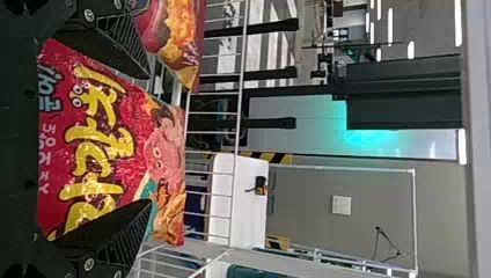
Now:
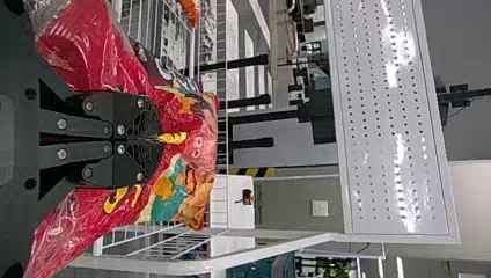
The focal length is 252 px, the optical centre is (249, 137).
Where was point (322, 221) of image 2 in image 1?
[342, 220]
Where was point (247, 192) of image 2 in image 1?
[261, 180]
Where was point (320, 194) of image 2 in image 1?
[343, 188]
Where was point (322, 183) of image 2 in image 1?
[347, 177]
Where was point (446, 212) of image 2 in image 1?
out of view
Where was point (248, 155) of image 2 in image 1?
[264, 137]
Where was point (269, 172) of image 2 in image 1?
[286, 158]
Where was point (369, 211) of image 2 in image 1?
out of view
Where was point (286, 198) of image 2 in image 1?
[303, 190]
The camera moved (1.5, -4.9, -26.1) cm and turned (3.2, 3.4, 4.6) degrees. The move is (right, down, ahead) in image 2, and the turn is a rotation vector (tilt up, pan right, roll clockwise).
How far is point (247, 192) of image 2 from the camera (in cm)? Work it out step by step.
In image 1: (261, 180)
Lens distortion: small
With the camera's turn undone = (261, 180) rotated by (-3.2, -3.4, -4.6) degrees = (250, 194)
Parallax in x = 250 - 247 = 3 px, too small to triangulate
Depth by eye ~ 132.8 cm
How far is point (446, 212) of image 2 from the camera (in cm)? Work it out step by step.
In image 1: out of view, so can't triangulate
Depth by eye ~ 44.4 cm
